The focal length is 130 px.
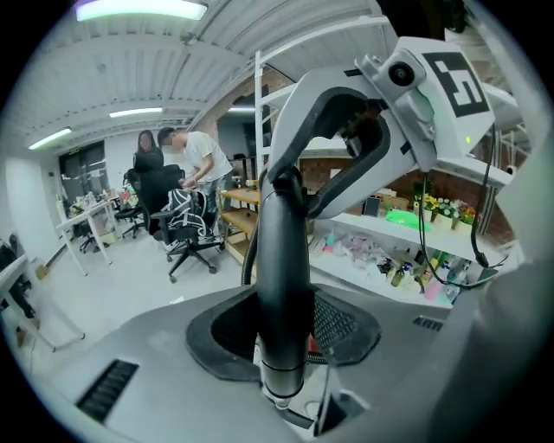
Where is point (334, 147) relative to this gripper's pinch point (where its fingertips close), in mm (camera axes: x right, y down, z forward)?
(288, -460, 532)

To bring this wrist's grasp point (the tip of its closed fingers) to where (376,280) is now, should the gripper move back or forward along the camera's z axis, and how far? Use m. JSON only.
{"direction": "forward", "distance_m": 0.619}

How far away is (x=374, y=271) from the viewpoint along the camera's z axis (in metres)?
0.768

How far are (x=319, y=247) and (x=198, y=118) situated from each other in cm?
434.5

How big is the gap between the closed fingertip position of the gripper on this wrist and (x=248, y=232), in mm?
810

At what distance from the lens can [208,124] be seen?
2.644 metres

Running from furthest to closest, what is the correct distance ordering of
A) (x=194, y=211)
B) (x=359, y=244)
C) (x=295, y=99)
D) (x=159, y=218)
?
(x=359, y=244)
(x=194, y=211)
(x=159, y=218)
(x=295, y=99)

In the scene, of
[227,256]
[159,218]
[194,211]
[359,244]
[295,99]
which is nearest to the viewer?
[295,99]

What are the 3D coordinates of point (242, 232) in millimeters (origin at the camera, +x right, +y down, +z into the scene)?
(-442, 133, 1476)

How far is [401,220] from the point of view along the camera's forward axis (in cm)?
56.6

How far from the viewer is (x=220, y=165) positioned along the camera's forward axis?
1.290 metres

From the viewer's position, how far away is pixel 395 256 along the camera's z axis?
910 mm

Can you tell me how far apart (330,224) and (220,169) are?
4.448 ft

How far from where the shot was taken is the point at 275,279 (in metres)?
0.091

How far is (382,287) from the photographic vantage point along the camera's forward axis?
684mm

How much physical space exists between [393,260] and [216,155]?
1.907 metres

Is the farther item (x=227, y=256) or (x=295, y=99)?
(x=227, y=256)

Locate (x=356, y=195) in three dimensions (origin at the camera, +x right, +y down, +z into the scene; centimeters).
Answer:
(5.7, -1.9, 9.1)

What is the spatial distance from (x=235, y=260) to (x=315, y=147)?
120.4 centimetres

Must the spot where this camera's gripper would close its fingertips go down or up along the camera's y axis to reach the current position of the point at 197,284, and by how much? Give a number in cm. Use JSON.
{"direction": "down", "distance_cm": 48.9}

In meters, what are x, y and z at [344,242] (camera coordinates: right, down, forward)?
(0.573, 0.200, 1.118)

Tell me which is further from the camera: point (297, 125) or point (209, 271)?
point (209, 271)

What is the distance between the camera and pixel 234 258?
128.7 centimetres

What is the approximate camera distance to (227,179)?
4.604 feet

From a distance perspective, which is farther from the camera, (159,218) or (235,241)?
(235,241)

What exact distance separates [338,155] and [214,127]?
301.4 centimetres

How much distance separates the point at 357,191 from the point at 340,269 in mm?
957
